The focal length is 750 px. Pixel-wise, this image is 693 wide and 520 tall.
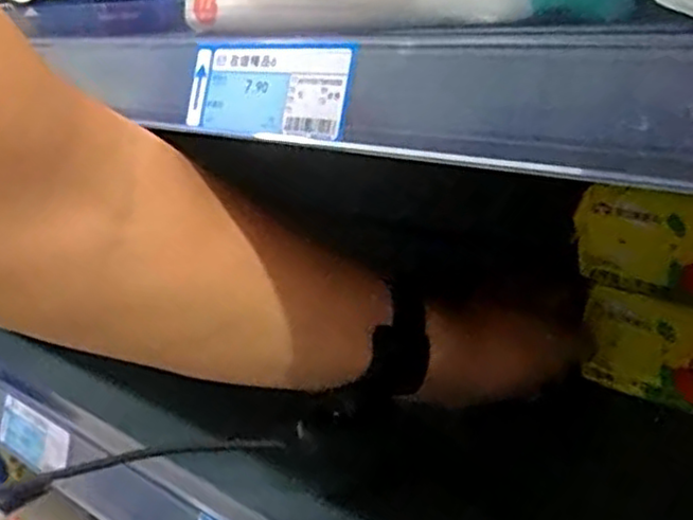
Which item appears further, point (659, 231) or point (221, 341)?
point (659, 231)

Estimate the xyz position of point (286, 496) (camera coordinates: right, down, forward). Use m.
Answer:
(-0.034, 0.125, 0.415)

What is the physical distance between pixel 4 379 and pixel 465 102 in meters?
0.425

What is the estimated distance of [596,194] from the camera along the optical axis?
49.8 centimetres

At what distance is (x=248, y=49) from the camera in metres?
0.298

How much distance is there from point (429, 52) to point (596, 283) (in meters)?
0.305

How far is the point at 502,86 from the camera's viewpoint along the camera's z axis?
24.0cm

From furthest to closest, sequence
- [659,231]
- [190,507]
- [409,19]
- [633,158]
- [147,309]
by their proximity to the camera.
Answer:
1. [659,231]
2. [190,507]
3. [147,309]
4. [409,19]
5. [633,158]

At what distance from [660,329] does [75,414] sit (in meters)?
0.374

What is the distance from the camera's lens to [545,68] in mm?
233

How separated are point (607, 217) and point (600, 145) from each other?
28.9 centimetres

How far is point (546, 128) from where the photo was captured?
23.1 centimetres

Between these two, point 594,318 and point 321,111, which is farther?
point 594,318

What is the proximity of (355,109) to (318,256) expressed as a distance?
117 mm

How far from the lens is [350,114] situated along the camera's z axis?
0.889 ft

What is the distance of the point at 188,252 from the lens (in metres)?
0.313

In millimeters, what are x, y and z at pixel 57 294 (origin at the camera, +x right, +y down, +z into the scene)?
(-110, 14, 274)

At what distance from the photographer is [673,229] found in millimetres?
475

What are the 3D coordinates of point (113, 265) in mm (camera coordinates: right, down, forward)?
(-94, 2, 292)

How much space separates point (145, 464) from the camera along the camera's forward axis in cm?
43.6

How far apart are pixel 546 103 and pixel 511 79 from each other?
14mm

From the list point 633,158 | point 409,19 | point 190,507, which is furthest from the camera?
point 190,507

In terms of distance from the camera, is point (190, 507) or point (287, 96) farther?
point (190, 507)
